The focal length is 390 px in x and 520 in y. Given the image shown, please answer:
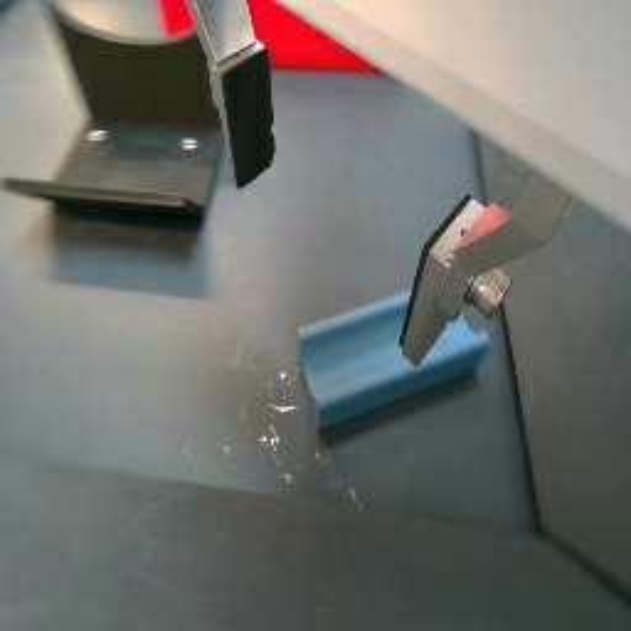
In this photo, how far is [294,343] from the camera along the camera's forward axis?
0.767 feet

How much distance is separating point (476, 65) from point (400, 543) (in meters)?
0.14

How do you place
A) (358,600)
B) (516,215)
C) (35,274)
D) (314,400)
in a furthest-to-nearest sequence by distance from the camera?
(35,274) > (314,400) > (358,600) > (516,215)

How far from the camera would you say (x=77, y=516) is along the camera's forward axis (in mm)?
160

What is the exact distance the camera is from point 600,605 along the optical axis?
0.15 meters

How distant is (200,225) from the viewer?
27.7 cm

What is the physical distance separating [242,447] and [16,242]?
0.20m

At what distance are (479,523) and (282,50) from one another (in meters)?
0.33

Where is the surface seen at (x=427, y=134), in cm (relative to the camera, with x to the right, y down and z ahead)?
(10.1, -11.6, 32.6)

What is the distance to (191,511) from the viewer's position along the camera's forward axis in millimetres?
168

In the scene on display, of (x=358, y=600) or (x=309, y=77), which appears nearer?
(x=358, y=600)

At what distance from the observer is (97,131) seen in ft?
0.99

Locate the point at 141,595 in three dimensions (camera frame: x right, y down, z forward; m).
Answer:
(-0.057, 0.072, 0.130)

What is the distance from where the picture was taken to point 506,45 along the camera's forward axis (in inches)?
2.45

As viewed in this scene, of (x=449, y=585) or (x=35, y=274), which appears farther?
(x=35, y=274)

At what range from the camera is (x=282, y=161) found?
0.31 metres

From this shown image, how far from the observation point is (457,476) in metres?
0.20

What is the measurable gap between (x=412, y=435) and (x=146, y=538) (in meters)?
0.14

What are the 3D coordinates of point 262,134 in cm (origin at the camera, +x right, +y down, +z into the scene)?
(-1.9, -5.7, 16.1)

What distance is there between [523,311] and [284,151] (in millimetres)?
198

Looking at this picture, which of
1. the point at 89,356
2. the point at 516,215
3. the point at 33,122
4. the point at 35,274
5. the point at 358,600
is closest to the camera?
the point at 516,215

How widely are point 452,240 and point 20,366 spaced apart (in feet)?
0.80
